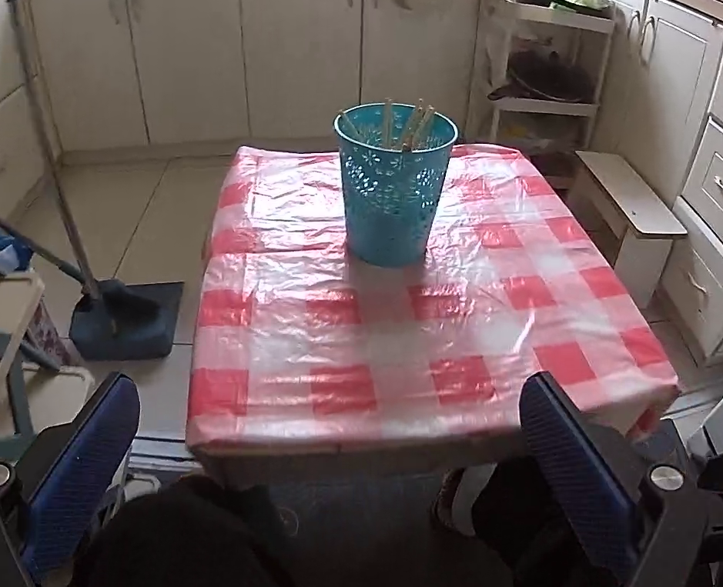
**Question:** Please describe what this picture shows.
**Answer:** The picture shows a kitchen with pale cabinets, where a teal basket of sticks stands on a table covered in shiny red-and-white checked plastic, with a shelf rack and a low bench behind it and dark gripper parts in the foreground.

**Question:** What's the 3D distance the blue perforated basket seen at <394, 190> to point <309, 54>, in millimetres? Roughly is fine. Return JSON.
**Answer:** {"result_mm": 1077}

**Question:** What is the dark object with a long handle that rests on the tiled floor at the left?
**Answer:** It appears to be a long-handled dustpan.

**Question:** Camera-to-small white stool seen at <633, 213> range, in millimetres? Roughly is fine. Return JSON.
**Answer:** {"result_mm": 980}

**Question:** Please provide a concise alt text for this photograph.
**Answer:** A teal perforated basket holding several thin sticks stands on a table with a red-and-white checked cover in a kitchen.

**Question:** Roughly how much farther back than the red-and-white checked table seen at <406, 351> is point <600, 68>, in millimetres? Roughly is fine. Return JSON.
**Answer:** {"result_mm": 732}

